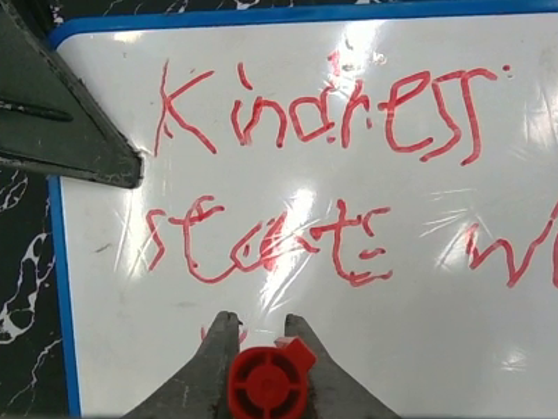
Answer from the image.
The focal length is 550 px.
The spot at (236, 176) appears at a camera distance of 22.5 centimeters.
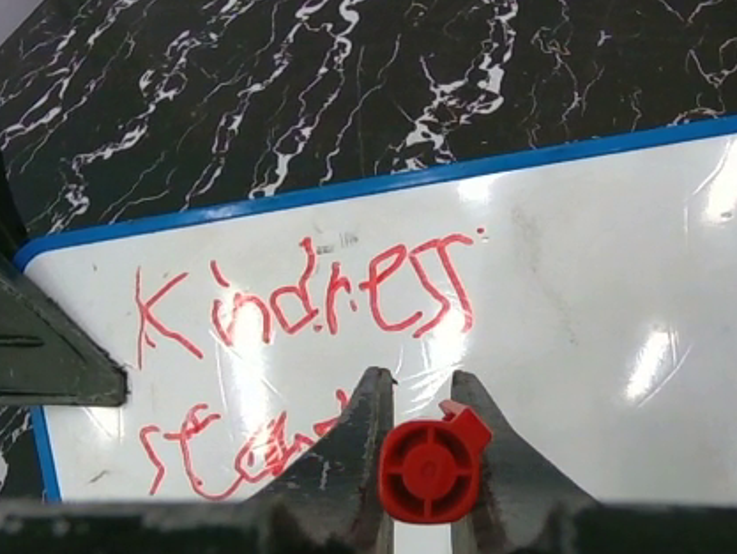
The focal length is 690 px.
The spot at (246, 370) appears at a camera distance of 26.0 centimeters.
